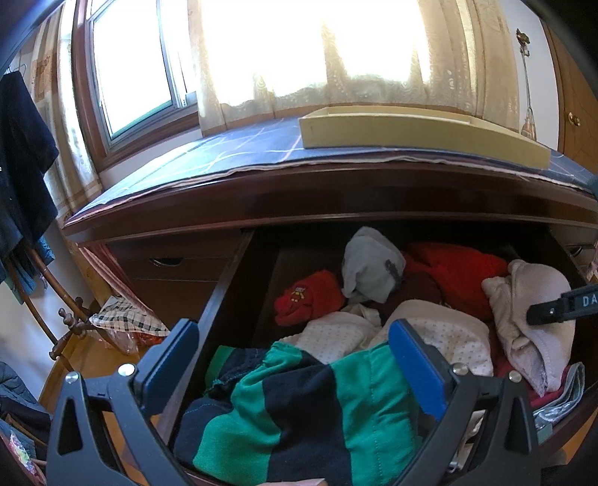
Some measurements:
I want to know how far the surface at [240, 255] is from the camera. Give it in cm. 20.8
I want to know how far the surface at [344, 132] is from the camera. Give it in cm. 18.6
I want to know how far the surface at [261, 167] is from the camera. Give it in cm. 17.4
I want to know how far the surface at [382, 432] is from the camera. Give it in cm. 7.4
